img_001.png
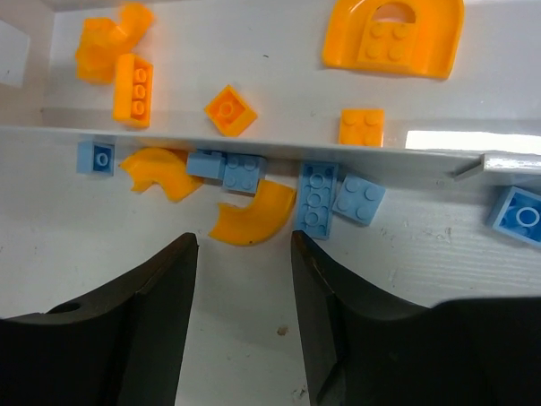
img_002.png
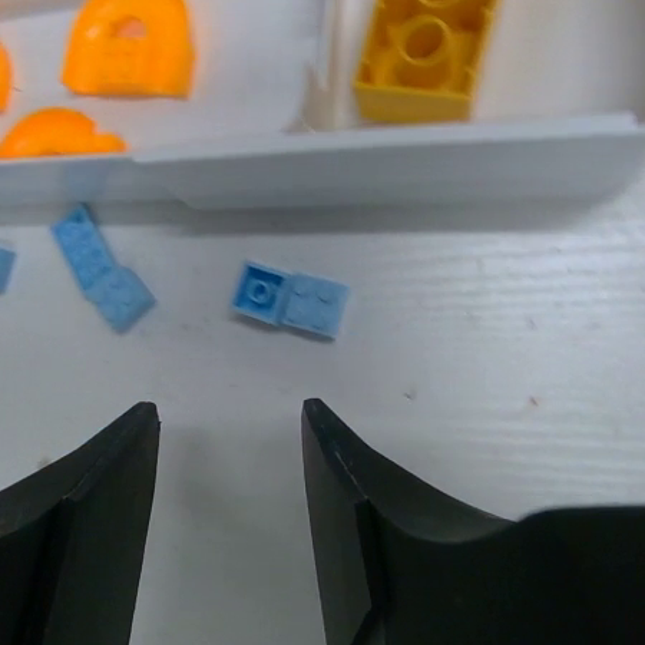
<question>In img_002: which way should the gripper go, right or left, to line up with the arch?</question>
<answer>left</answer>
